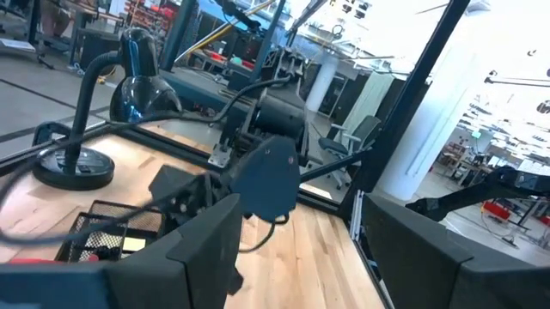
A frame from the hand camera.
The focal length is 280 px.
Input: How far from the camera would you say the point at [520, 105] is? (in metres) Round it.
Output: 4.0
Input: Which is at a greater distance from the camera, the point at [350, 215] or the point at [527, 108]?
Output: point at [527, 108]
Input: Measure the point at [183, 77] to the point at [394, 38], straight line. (in metres) Round it.
Output: 4.0
